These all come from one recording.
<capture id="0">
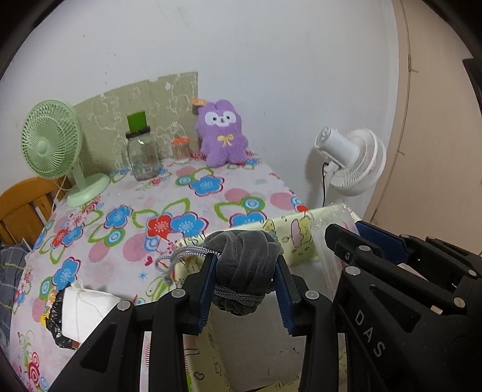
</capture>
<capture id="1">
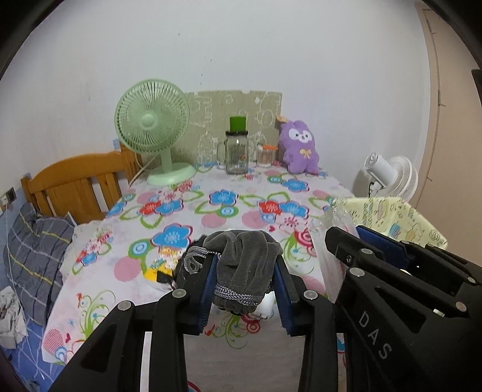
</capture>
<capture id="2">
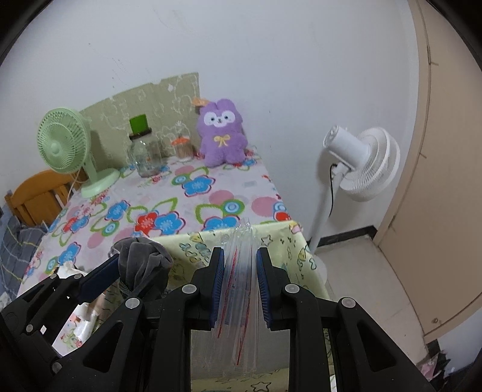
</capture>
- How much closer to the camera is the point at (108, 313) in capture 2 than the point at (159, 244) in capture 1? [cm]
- 20.3 centimeters
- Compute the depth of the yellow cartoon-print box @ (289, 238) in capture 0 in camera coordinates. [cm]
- 19.0 centimeters
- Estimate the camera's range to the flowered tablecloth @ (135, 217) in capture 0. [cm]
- 33.2 centimeters
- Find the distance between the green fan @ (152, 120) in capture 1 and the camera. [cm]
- 38.4 centimeters
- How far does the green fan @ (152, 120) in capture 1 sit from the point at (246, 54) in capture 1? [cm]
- 42.3 centimeters
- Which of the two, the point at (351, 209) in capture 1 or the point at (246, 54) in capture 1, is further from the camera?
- the point at (246, 54) in capture 1
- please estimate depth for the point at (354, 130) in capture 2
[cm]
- 62.7 centimeters
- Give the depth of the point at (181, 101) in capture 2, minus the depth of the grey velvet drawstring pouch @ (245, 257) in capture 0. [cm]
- 40.4 centimeters
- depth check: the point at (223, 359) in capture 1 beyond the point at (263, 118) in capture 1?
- nope
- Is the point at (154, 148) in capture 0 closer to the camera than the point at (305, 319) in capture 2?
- nope
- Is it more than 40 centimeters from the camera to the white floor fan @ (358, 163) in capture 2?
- yep
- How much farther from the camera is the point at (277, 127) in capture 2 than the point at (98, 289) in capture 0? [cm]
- 40.8 centimeters
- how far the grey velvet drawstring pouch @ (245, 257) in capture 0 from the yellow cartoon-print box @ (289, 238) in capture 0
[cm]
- 9.4 centimeters
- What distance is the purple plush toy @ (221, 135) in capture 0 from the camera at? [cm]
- 46.8 centimeters
